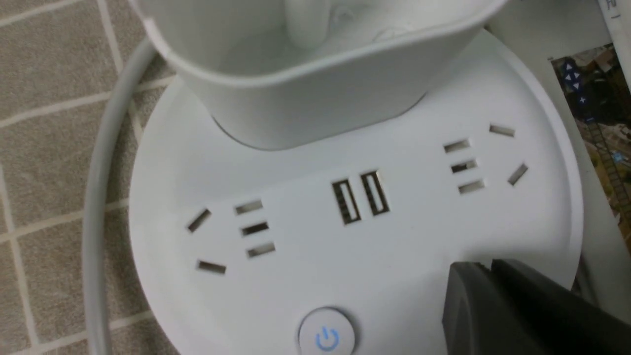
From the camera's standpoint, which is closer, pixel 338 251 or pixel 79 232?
pixel 338 251

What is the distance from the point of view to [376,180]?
0.423ft

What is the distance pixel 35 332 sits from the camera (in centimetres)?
14.3

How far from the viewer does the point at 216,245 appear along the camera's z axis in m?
0.125

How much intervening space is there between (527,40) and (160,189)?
12.8 cm

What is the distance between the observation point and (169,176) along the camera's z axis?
0.421 ft

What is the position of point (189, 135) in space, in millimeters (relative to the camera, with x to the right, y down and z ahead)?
(-38, -14, 130)

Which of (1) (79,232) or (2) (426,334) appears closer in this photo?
(2) (426,334)

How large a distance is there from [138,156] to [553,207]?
122 mm

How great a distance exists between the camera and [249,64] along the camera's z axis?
0.134 m

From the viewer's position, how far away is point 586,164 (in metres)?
0.148

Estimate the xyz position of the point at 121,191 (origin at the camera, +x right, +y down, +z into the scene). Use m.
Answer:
(-0.065, 0.003, 0.148)

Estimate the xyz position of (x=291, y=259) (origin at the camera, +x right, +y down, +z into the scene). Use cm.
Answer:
(-0.8, 2.2, 12.5)

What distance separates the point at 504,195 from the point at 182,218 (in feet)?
0.303

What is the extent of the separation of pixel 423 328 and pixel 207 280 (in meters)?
0.061

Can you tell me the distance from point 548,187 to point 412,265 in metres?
0.047

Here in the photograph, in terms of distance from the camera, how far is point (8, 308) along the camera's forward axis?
5.64 inches

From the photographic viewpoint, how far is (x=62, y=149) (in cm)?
14.9

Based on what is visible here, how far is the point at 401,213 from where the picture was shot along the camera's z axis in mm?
127

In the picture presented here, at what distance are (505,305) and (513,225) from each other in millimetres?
40
